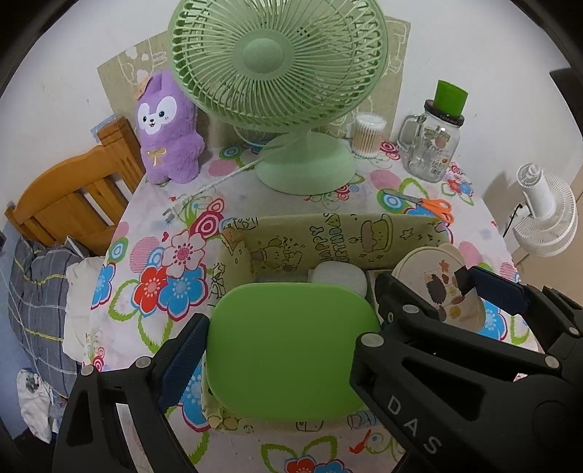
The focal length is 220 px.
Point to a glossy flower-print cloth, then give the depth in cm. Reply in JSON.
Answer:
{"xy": [175, 262], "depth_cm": 27.7}

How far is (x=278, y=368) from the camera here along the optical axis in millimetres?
98

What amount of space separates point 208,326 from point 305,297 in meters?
0.052

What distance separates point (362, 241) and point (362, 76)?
0.529 feet

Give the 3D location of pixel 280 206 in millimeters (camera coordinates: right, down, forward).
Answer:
(-20, -70, 320)

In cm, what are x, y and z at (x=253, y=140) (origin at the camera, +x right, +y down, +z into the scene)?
(-8.6, -23.7, 41.6)

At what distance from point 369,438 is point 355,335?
16.2 cm

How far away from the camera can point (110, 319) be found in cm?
23.1

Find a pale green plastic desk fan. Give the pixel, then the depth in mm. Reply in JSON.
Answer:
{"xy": [277, 62], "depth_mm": 135}

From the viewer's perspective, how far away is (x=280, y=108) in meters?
0.187

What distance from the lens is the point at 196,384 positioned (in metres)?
0.196

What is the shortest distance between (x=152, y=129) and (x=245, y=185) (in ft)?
0.652

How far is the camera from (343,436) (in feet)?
0.540

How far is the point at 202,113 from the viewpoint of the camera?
35.0 cm

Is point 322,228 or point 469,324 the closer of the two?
point 469,324

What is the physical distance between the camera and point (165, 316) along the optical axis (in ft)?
0.776

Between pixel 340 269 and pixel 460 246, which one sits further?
pixel 460 246

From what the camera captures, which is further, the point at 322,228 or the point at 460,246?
the point at 460,246

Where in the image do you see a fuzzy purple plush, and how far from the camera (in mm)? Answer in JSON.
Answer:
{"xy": [168, 131], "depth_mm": 285}

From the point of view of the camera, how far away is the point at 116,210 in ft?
1.625
